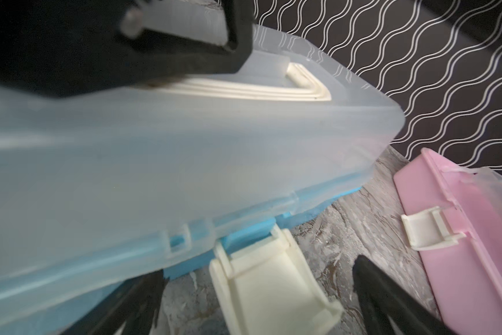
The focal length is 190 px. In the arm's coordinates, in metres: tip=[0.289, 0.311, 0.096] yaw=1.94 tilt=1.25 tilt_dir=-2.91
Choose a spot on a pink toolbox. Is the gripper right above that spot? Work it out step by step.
Pink toolbox: at (457, 236)
Where the gripper would land: (217, 300)
Error right in the picture: about 0.272 m
Error up in the picture: about 0.074 m
Picture right, in the arm's axes = (cos(yaw), sin(yaw)) = (cos(1.94), sin(1.94)) = (-0.361, 0.933)
Picture up, in the arm's axes = (-sin(yaw), cos(yaw)) = (-0.933, -0.361)
Move = error right * picture right + error up * picture up = 0.272 * (-0.361, 0.933) + 0.074 * (-0.933, -0.361) = (-0.167, 0.227) m
Target = tip + move = (0.289, 0.311) + (-0.167, 0.227) = (0.122, 0.538) m
Length of the move = sqrt((-0.167)^2 + 0.227^2) = 0.282 m
Lined up (within 0.02 m)? 0.282 >= 0.02, so no
